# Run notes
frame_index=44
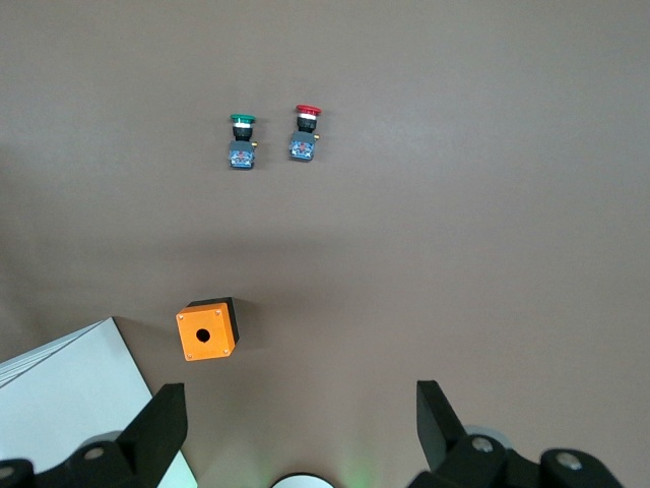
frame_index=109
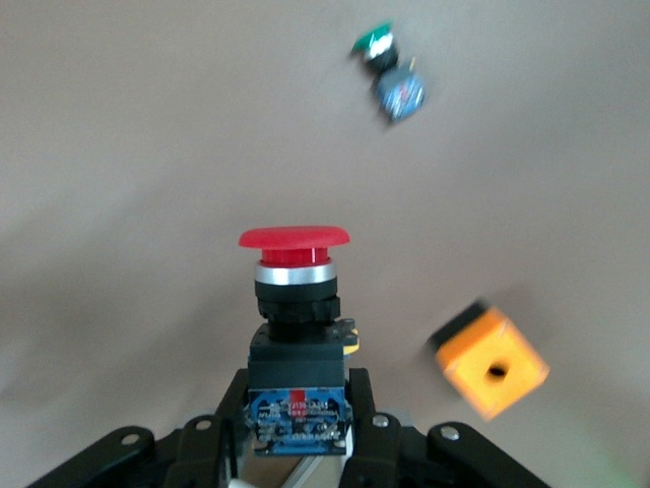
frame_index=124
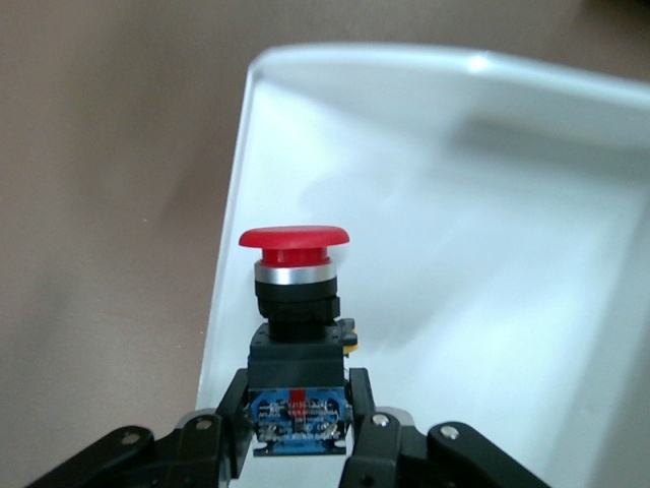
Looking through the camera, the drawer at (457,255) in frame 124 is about 263 millimeters away.
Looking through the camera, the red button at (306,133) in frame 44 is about 592 millimeters away.
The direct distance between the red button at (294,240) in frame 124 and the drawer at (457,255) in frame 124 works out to 158 millimeters.
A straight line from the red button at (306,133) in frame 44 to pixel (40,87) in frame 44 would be 428 millimeters long.
